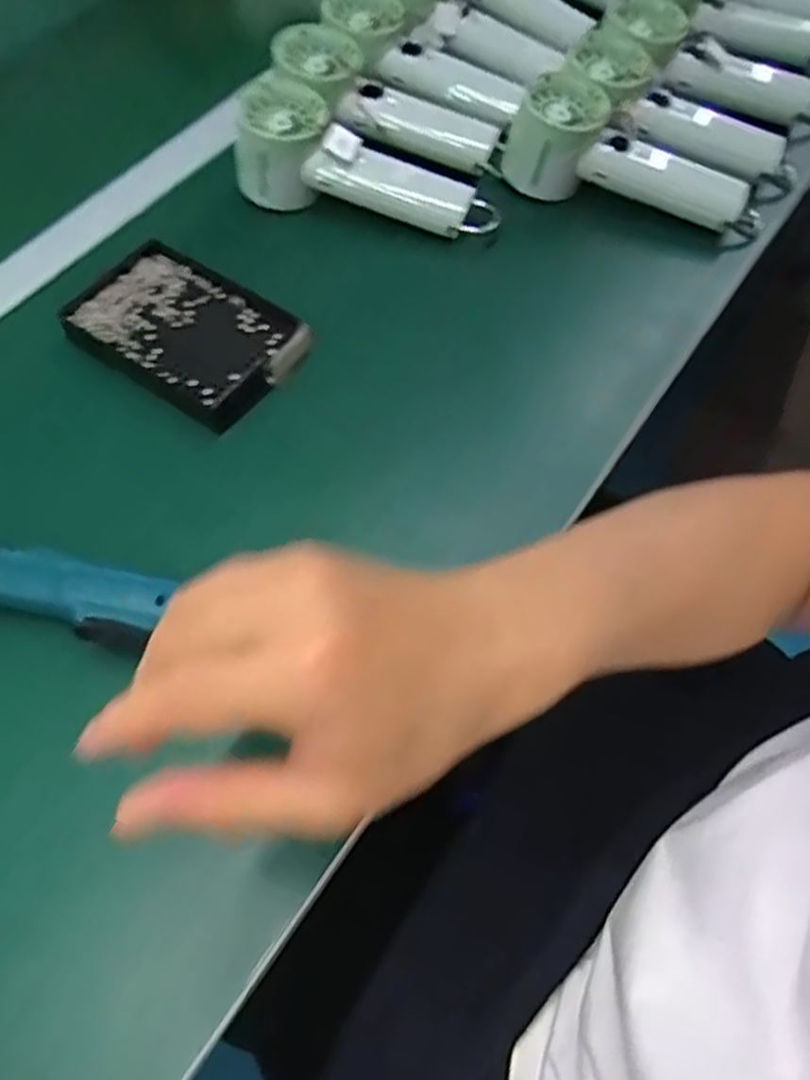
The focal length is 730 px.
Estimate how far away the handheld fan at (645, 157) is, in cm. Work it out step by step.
Edges: (516, 119), (748, 240)
Physical span ≈ 18.9 cm
Apparent span = √((748 − 516)² + (240 − 119)²) = 262 px
Distance from the camera = focal length × physical span / apparent span = 730 × 18.9 / 262 = 52.7 cm
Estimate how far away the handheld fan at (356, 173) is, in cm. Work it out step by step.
Edges: (242, 91), (486, 235)
Physical span ≈ 20.3 cm
Apparent span = √((486 − 242)² + (235 − 91)²) = 283 px
Distance from the camera = focal length × physical span / apparent span = 730 × 20.3 / 283 = 52.4 cm
